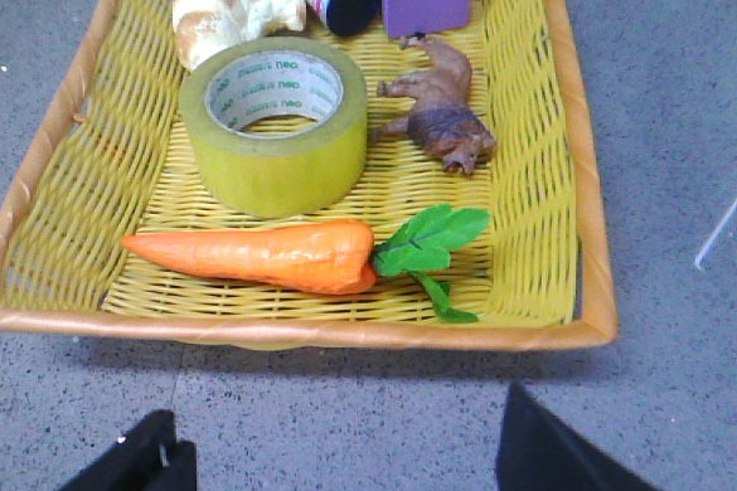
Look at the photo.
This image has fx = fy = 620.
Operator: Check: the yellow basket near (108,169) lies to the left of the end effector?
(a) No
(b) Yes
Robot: b
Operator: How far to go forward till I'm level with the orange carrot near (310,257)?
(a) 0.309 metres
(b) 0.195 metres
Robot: b
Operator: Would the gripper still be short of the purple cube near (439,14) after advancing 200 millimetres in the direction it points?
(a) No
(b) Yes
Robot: b
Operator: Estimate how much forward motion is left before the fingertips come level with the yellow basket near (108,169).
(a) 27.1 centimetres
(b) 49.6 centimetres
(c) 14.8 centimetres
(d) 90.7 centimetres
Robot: a
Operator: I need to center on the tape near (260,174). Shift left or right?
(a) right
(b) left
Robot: b
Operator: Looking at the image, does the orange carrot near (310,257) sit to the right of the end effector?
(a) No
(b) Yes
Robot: a
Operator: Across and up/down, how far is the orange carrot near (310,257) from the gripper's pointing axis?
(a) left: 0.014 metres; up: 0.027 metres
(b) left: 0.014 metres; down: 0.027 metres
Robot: b
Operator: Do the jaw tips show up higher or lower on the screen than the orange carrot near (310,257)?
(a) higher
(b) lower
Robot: b
